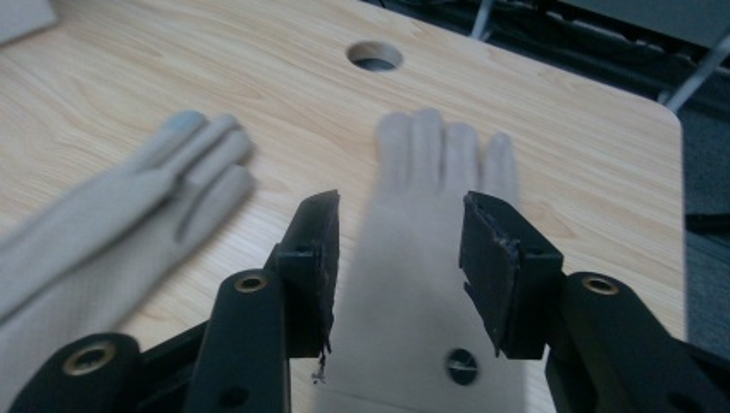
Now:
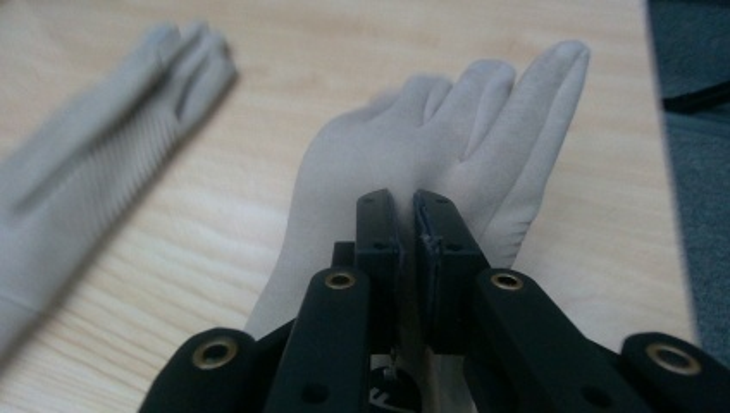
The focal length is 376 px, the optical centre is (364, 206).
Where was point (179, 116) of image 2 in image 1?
[180, 238]
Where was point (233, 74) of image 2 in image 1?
[249, 188]
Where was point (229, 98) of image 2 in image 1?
[240, 215]
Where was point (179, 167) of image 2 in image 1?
[167, 296]
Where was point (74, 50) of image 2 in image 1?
[97, 113]
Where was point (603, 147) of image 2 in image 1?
hidden
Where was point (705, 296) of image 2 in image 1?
out of view
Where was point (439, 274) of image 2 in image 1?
on the gripper
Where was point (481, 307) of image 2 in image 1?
on the gripper
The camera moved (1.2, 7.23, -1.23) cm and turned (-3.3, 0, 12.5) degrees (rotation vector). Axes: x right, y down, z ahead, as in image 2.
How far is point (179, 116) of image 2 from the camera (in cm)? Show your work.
Match in image 1: (180, 238)
Lens distortion: small
Without the rotation = (180, 238) rotated by (3.3, 0, -12.5) degrees = (190, 255)
Parallax in y = 255 - 116 = 139 px
Pixels from centre = 255 - 206 = 49 px
Depth = (focal length * move down - pixels from centre * move ahead) / parallax = (376 * 7.23 - 49 * (-1.23)) / 139 = (2718.48 - (-60.27)) / 139 = 2778.75 / 139 = 20.0 cm
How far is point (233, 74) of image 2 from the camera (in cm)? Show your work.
Match in image 1: (249, 188)
Lens distortion: small
Without the rotation = (249, 188) rotated by (3.3, 0, -12.5) degrees = (245, 192)
Parallax in y = 192 - 74 = 118 px
Pixels from centre = 192 - 206 = -14 px
Depth = (focal length * move down - pixels from centre * move ahead) / parallax = (376 * 7.23 - (-14) * (-1.23)) / 118 = (2718.48 - 17.22) / 118 = 2701.26 / 118 = 22.9 cm
